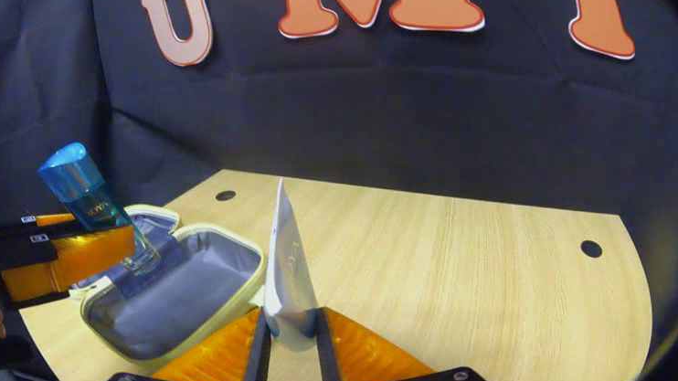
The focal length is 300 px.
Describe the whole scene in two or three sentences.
A light wood-grain table stands in front of a dark backdrop with orange letters on it. On the left, an open case with a grey lining sits on the table, and a gripper with orange fingers holds a blue bottle over it. In the foreground, another gripper with orange fingers has a thin, pale object between its fingers.
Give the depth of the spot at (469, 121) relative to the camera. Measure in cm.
49.9
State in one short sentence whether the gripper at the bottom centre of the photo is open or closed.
It is closed on a thin, pale object.
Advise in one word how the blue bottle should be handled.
Carefully
